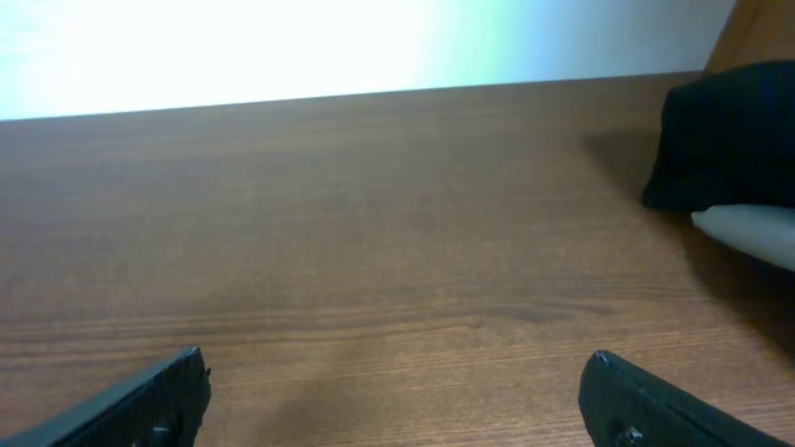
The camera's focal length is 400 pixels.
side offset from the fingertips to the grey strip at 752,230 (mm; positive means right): +260
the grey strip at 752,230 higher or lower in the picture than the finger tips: higher
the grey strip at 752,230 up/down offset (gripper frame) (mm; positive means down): +55
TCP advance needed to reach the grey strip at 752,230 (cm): 19.2
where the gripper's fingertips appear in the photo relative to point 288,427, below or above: above
